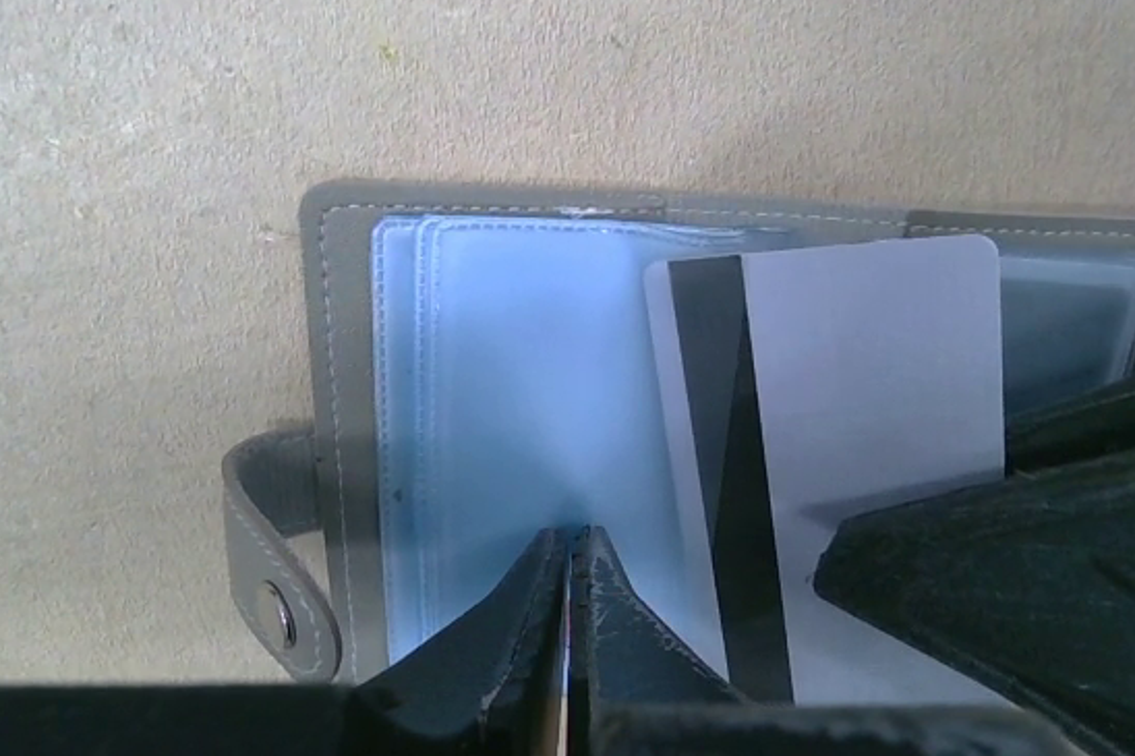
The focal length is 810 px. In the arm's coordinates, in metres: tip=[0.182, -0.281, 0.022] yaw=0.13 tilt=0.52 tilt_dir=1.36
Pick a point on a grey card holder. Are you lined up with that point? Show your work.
Grey card holder: at (307, 479)
Going straight down, the gripper lands at: (563, 519)
Gap right in the image ≈ -0.045 m
Gap up in the image ≈ 0.014 m
Image right, in the arm's axes = (cos(yaw), sin(yaw)) = (cos(0.13), sin(0.13)) = (0.992, 0.130)
Image up, in the arm's axes = (-sin(yaw), cos(yaw)) = (-0.130, 0.992)
Move = gap right × image right + gap up × image up = -0.045 × (0.992, 0.130) + 0.014 × (-0.130, 0.992) = (-0.046, 0.008) m
Target = tip + move = (0.182, -0.281) + (-0.046, 0.008) = (0.136, -0.273) m
Length of the move = √((-0.046)² + 0.008²) = 0.047 m
Lined up (within 0.02 m)? 0.047 ≥ 0.02, so no
